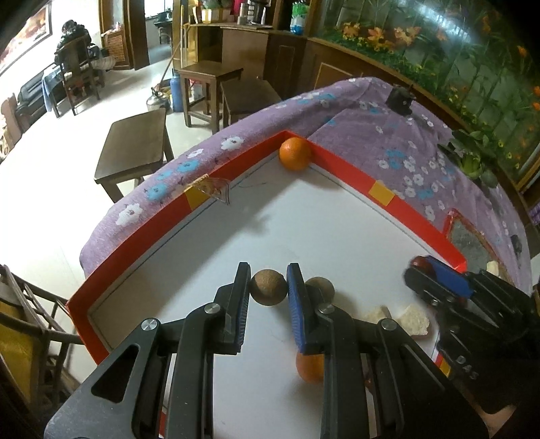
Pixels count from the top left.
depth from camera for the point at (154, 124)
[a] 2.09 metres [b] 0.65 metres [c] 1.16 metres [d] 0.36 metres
b

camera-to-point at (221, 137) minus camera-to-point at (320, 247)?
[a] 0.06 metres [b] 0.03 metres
a

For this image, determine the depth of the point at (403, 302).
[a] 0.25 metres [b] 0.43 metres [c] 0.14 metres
c

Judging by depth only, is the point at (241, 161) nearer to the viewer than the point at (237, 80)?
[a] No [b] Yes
b

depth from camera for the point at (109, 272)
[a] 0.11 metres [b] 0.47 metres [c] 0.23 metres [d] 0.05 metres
a

